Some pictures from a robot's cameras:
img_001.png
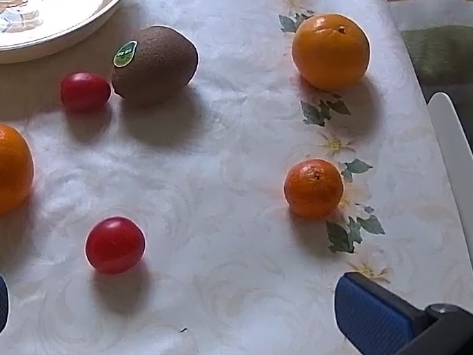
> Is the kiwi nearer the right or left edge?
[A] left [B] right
A
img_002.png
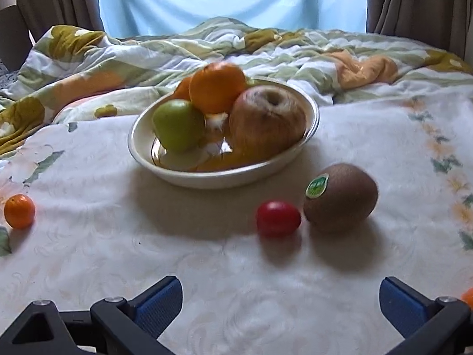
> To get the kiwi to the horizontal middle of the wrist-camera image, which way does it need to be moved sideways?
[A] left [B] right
A
